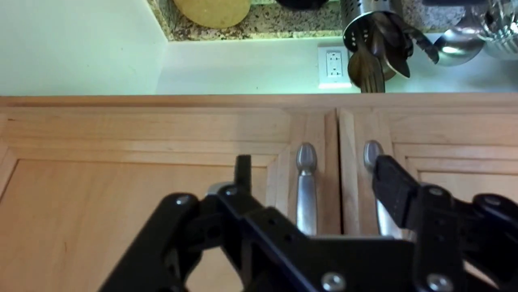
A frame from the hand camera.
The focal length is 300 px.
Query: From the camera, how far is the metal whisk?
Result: 49.7 centimeters.
